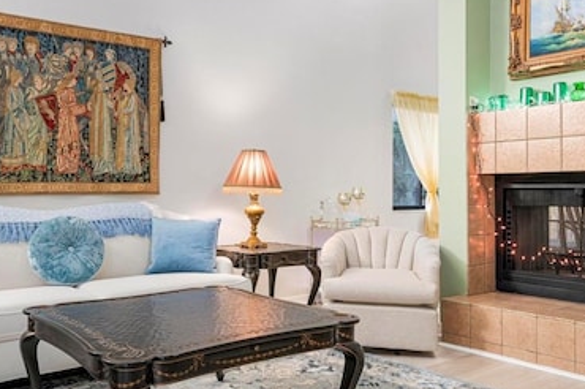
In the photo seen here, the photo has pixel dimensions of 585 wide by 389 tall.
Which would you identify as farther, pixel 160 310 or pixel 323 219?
pixel 323 219

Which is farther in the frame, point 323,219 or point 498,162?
point 323,219

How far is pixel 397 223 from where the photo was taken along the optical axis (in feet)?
20.2

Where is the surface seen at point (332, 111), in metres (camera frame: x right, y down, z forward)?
(0.36, -0.76, 5.47)

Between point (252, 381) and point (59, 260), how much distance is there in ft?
4.13

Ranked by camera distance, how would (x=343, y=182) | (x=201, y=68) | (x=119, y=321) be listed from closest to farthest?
(x=119, y=321)
(x=201, y=68)
(x=343, y=182)

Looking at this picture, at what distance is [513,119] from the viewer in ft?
12.7

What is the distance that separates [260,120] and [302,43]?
843mm

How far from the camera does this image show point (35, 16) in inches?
147

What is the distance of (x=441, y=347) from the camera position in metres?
3.92

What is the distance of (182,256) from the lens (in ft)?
12.4

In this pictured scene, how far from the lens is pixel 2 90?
3.58m

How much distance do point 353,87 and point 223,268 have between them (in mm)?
2470

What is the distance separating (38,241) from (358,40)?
361 centimetres

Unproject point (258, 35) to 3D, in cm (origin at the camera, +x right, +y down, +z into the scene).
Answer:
(-29, -133, 492)

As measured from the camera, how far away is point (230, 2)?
4731 mm

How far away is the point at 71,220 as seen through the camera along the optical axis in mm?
3385

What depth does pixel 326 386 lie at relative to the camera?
9.98 feet

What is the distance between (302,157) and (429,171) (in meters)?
1.80

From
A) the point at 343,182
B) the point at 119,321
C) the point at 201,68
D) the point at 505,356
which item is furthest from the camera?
the point at 343,182

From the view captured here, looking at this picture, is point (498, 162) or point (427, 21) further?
point (427, 21)

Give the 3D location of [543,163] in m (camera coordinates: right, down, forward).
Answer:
(1.52, -0.19, 3.75)

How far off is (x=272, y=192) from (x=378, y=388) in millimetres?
1770
